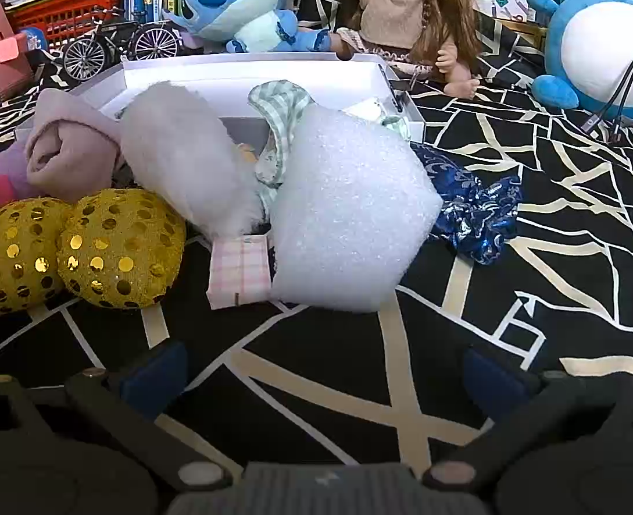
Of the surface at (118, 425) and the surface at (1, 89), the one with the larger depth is the surface at (1, 89).
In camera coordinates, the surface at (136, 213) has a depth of 17.1 centimeters.
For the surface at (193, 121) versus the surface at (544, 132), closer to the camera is the surface at (193, 121).
